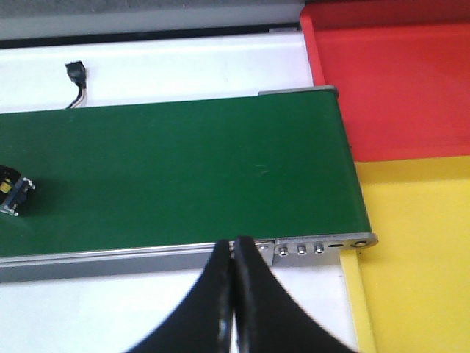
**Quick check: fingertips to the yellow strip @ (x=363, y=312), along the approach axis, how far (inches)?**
5.4 in

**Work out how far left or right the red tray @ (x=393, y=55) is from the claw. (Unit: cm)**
right: 20.1 cm

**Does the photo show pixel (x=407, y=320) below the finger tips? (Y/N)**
Y

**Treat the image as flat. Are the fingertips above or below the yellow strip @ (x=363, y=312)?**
above

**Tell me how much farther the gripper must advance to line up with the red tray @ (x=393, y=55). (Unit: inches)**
15.4 in

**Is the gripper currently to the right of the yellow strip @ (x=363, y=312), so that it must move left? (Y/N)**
N

